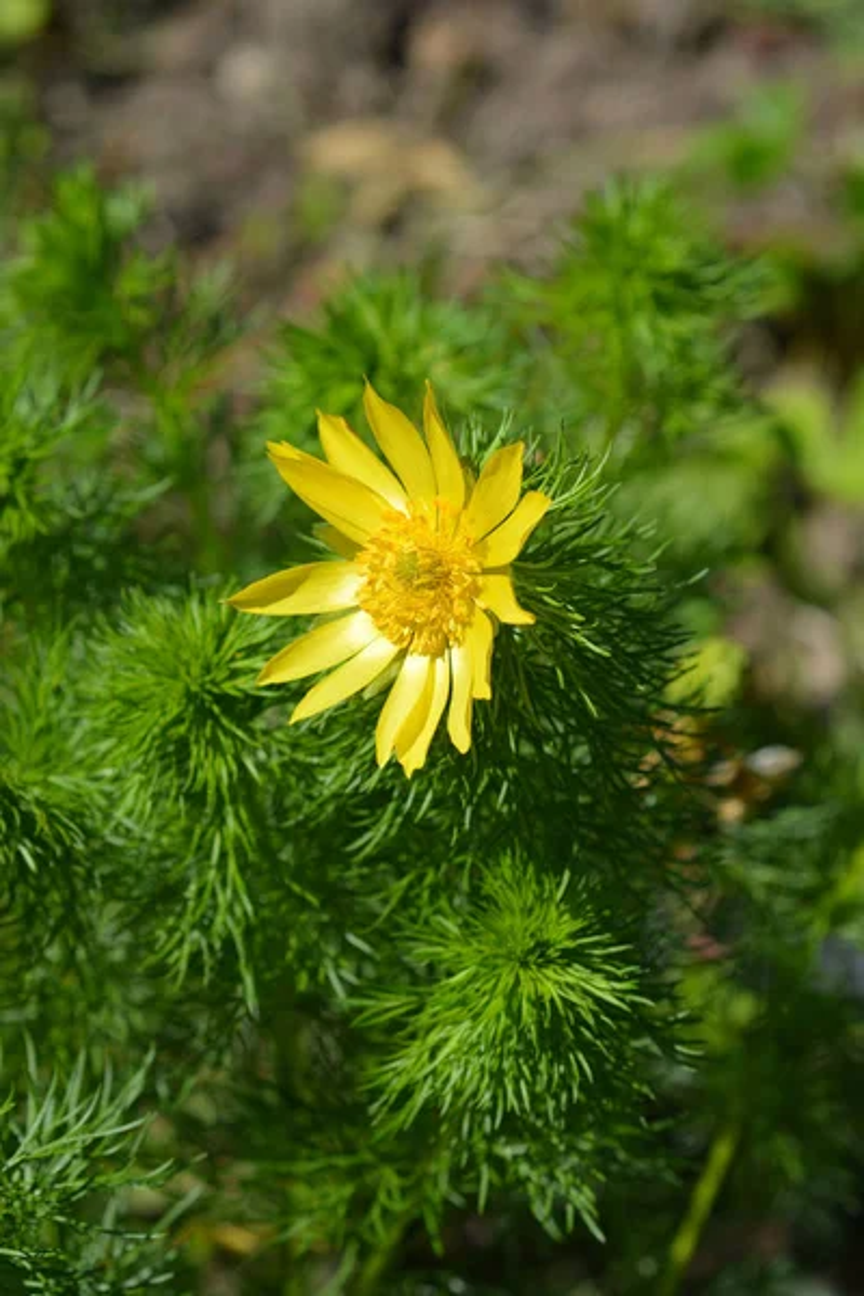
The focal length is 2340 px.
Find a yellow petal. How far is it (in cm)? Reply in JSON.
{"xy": [303, 590], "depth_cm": 34.5}
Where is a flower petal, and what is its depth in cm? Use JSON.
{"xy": [443, 454], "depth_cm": 32.5}
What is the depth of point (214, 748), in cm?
35.8
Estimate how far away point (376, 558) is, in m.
0.34
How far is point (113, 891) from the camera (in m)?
0.39
